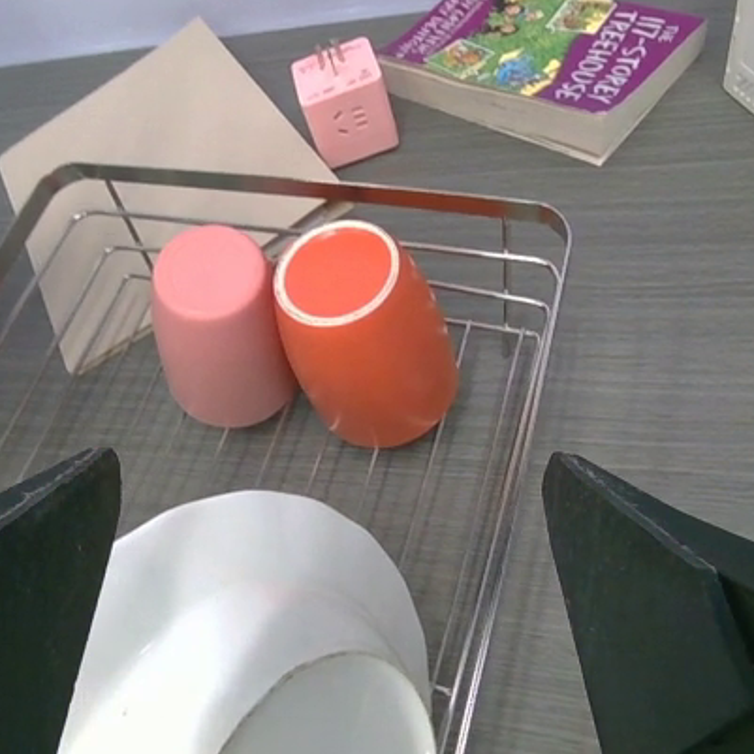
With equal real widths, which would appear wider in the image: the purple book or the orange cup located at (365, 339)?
the orange cup

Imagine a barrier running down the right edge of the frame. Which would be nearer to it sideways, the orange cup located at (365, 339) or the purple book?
the purple book

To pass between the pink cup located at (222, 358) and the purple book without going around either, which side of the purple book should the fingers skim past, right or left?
left

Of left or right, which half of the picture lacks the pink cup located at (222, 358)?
right

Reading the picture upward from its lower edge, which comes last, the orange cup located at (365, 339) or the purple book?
the purple book

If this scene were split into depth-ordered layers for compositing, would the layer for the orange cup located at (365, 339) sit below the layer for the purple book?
no

